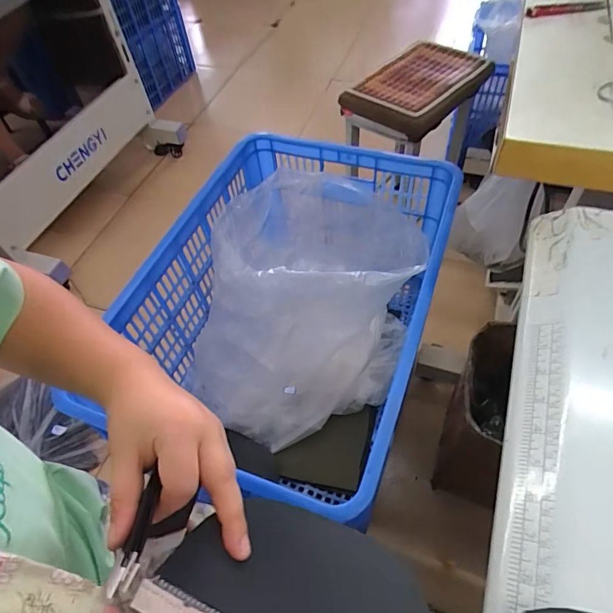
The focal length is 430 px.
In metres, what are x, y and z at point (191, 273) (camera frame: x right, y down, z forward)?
(-0.198, -0.057, 0.747)

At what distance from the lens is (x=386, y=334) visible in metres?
0.842

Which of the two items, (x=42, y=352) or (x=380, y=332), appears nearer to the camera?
(x=42, y=352)

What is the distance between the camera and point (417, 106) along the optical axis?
1.037m

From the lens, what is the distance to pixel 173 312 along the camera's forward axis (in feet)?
2.369

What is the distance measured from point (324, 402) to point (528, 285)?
1.464 ft

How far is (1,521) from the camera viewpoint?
9.11 inches

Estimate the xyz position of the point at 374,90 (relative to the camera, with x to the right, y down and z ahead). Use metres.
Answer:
(0.164, -0.518, 1.042)

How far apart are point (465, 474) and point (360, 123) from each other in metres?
0.867

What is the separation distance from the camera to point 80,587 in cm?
23.9

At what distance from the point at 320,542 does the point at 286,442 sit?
491mm

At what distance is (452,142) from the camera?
5.119ft

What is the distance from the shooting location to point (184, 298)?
2.424ft

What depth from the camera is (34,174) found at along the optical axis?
1353 mm

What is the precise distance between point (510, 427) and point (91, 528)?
13.54 inches

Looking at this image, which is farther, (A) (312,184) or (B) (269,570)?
(A) (312,184)

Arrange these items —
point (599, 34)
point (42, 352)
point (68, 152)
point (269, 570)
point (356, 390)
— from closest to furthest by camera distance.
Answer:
point (269, 570), point (42, 352), point (599, 34), point (356, 390), point (68, 152)

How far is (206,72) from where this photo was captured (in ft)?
7.186

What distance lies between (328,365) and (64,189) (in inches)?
44.57

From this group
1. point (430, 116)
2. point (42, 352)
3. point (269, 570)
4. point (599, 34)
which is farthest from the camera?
point (430, 116)

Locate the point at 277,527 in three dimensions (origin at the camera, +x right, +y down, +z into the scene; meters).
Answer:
(-0.019, 0.143, 0.282)

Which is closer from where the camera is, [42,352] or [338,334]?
[42,352]
